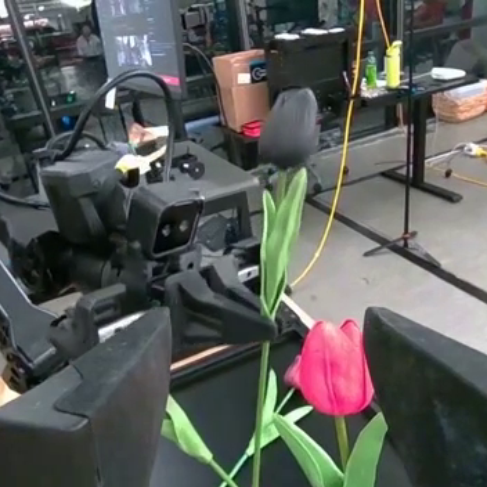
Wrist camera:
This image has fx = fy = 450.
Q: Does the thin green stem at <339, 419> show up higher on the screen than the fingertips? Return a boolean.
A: False.
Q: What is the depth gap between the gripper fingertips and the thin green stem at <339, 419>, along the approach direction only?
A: The thin green stem at <339, 419>: 7.8 cm.
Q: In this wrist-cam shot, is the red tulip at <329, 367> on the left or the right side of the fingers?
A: My answer: right.
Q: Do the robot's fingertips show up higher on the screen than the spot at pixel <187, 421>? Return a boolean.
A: True.
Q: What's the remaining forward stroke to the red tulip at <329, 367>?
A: 8.2 cm ahead.
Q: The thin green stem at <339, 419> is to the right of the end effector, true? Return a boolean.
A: True
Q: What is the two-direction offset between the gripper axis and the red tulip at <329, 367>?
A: Move the gripper 3.4 cm right and 7.1 cm down.
